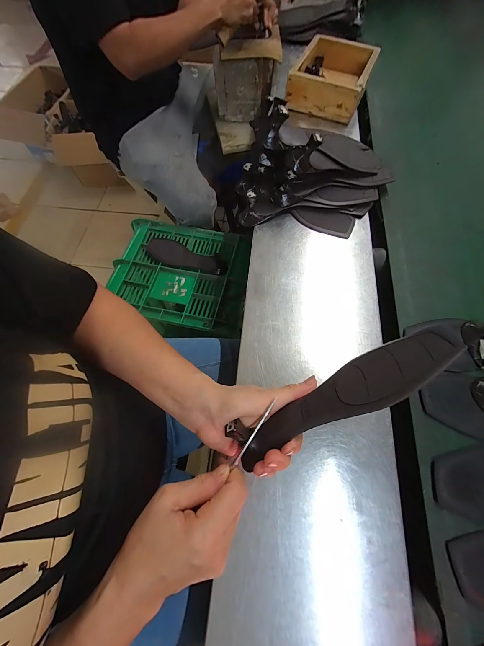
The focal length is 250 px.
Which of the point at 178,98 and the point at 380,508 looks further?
the point at 178,98

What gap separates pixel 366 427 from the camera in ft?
1.017

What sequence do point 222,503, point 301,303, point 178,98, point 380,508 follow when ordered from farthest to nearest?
point 178,98
point 301,303
point 380,508
point 222,503

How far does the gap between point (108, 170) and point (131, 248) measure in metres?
1.161

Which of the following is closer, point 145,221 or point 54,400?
point 54,400

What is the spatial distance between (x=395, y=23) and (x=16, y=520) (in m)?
1.377

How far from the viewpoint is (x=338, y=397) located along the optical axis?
0.226 m

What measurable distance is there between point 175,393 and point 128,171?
749mm

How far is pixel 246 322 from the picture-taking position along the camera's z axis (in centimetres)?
36.6

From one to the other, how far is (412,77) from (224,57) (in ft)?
1.843

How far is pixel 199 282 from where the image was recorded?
0.667 m

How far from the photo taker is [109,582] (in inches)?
7.80

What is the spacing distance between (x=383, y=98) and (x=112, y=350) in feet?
2.809

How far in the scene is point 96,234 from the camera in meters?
1.555

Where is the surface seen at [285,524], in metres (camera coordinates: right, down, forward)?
(0.047, 0.218, 0.273)

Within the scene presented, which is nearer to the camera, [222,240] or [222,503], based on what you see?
[222,503]

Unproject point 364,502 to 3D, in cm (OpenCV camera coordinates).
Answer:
(13.6, 19.9, 28.1)

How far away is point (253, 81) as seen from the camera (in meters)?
0.664

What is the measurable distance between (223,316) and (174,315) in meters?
0.121

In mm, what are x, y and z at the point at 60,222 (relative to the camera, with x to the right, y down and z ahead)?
(-1120, -620, 1566)

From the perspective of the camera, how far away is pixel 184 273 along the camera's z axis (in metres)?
0.680

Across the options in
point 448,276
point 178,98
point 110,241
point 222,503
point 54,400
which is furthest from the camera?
point 110,241

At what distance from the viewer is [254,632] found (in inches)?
9.55
